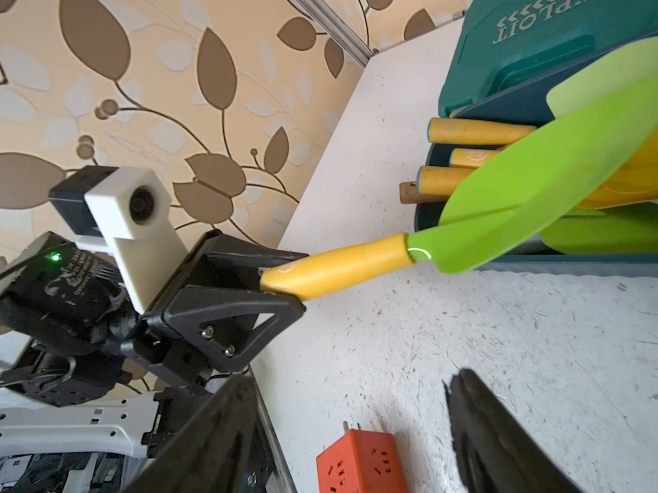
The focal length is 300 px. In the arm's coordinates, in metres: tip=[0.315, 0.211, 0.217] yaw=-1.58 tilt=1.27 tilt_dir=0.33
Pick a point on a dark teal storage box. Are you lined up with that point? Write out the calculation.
Dark teal storage box: pixel (578, 2)
Spot straight below the gripper: (575, 438)
Offset right in the image ≈ 0.142 m
Offset up in the image ≈ 0.298 m
Image right, in the arm's axes = (cos(yaw), sin(yaw)) = (cos(-1.58), sin(-1.58)) = (-0.009, -1.000)
Image up, in the arm's axes = (-sin(yaw), cos(yaw)) = (1.000, -0.009)
Move = offset right × image right + offset up × image up = 0.142 × (-0.009, -1.000) + 0.298 × (1.000, -0.009) = (0.297, -0.145) m
New position = tip + move = (0.315, 0.211) + (0.297, -0.145) = (0.612, 0.066) m
Distance to move = √(0.297² + (-0.145)²) = 0.331 m
Lined up (within 0.02 m)? 0.331 ≥ 0.02, so no
